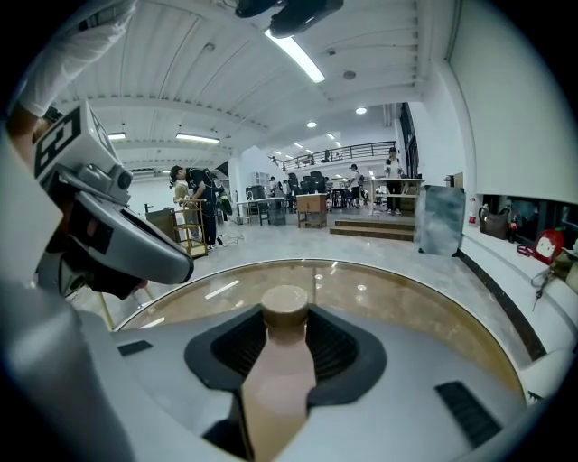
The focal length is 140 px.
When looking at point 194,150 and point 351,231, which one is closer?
point 351,231

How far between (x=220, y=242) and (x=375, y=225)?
107.33 inches

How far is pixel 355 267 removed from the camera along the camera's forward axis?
1.012 ft

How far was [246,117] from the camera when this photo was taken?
8.427 ft

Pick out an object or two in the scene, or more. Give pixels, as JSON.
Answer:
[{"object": "tan cap", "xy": [284, 308]}]

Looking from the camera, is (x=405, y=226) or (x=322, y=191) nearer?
(x=405, y=226)

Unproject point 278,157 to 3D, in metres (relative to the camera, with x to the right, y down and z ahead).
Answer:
(-0.400, -2.853, 4.567)

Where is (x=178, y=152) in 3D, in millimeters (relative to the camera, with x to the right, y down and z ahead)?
(-3749, -2793, 3425)

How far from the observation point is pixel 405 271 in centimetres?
97.4

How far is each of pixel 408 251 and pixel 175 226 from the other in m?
3.251

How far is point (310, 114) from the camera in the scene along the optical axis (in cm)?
250.7

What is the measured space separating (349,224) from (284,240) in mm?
1287

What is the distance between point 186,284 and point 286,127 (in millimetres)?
3982

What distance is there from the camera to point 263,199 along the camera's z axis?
11.769 ft

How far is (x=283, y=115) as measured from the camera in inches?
104.94

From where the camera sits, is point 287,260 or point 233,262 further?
point 233,262

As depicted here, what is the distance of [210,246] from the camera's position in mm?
1953

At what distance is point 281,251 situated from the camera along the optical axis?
1.745 m
